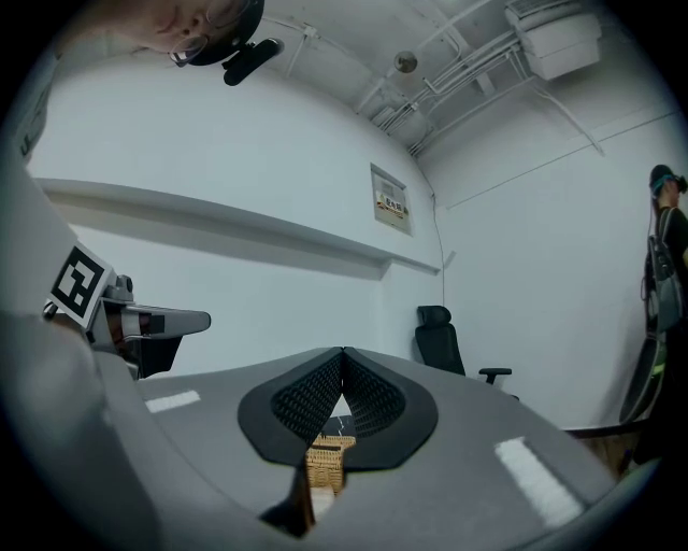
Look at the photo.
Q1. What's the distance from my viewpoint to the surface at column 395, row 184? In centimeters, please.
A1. The surface at column 395, row 184 sits about 128.8 cm away.

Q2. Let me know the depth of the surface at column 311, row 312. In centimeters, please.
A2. 78.0 cm, roughly.

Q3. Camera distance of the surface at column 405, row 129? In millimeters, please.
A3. Looks like 1397 mm.

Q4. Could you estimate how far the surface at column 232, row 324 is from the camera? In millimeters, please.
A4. The camera is 575 mm from the surface at column 232, row 324.

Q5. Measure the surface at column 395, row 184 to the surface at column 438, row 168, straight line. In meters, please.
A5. Roughly 0.737 m.

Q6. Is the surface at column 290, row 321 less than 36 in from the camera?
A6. yep

